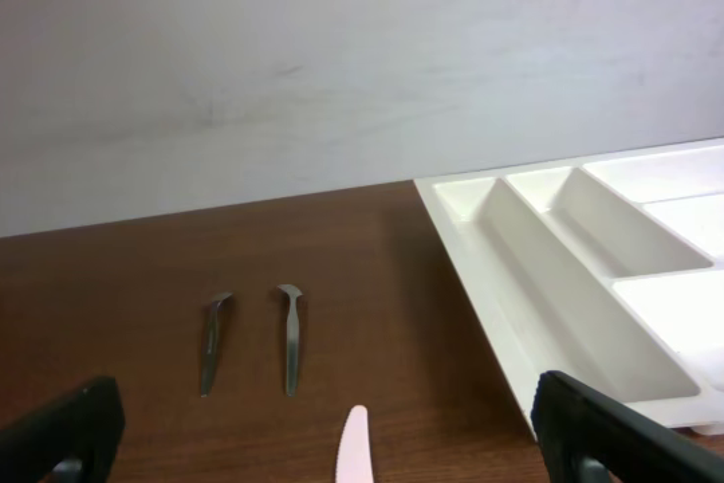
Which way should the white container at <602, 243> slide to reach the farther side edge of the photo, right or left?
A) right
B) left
B
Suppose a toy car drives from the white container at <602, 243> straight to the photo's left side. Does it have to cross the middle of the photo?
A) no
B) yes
B
